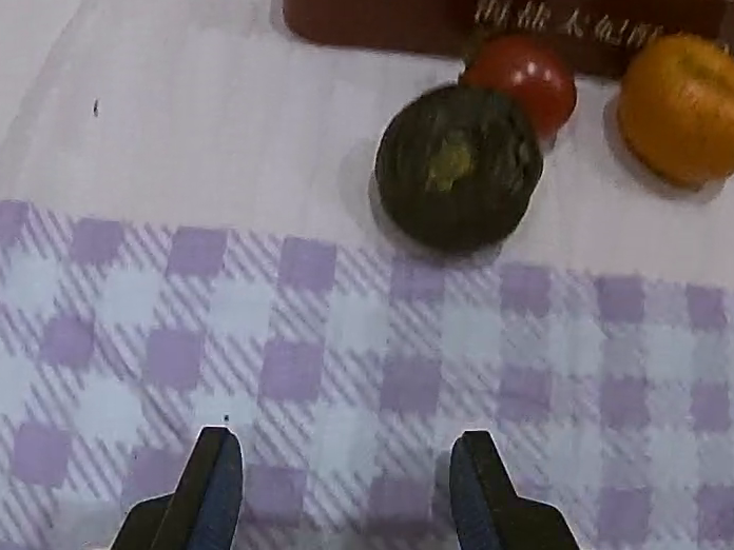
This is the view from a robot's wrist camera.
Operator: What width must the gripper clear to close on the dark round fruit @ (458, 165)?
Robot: 3.5 centimeters
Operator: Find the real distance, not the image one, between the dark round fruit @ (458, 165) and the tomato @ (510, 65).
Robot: 3.4 centimeters
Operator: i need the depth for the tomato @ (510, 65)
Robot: 14.8 centimeters
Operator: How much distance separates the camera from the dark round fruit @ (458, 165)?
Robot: 13.5 centimeters
